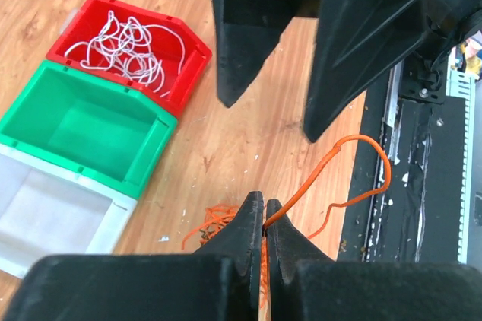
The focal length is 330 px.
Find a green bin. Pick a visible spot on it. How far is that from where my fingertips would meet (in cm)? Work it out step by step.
Where the fingertips would meet: pixel (265, 203), depth ~ 14.9 cm
Green bin: pixel (80, 121), depth ~ 47.9 cm
Forward = object depth - fingertip depth = 47.9 - 14.9 = 33.0 cm
Right of the fingertips ~ -27.3 cm
Down from the fingertips ~ -7.9 cm
Total distance = sqrt(forward**2 + right**2 + down**2) = sqrt(33.0**2 + (-27.3)**2 + (-7.9)**2) = 43.6 cm
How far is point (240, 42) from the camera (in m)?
0.194
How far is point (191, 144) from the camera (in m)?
0.475
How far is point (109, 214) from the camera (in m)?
0.395
